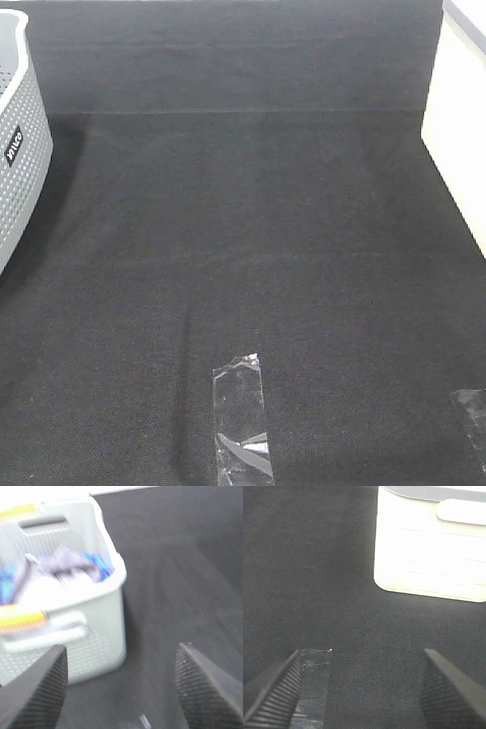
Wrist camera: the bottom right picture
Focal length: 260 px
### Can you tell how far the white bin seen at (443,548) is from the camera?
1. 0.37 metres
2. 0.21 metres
1

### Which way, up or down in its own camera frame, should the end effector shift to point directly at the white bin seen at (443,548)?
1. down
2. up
2

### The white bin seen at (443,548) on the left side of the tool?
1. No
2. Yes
1

